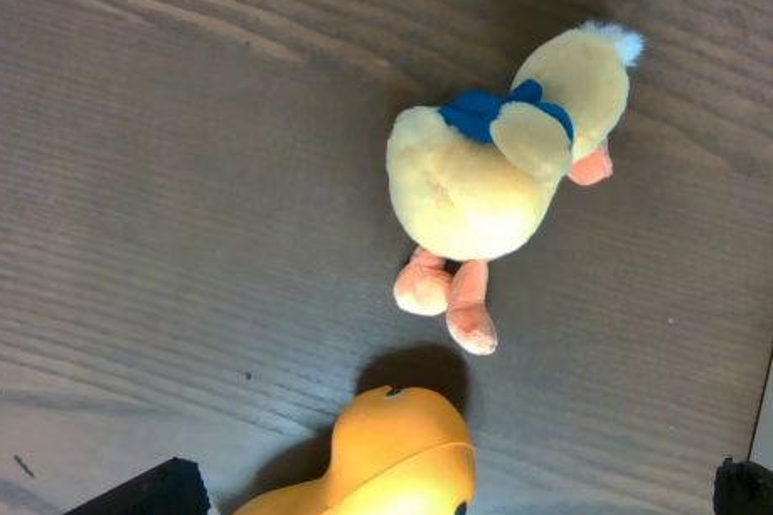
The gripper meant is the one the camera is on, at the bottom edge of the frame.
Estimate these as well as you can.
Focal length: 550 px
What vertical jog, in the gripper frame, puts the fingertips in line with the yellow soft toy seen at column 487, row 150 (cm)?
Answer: up 3.1 cm
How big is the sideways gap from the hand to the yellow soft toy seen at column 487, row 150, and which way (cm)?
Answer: right 1.2 cm
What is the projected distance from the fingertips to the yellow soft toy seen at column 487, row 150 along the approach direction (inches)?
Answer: 5.5 in
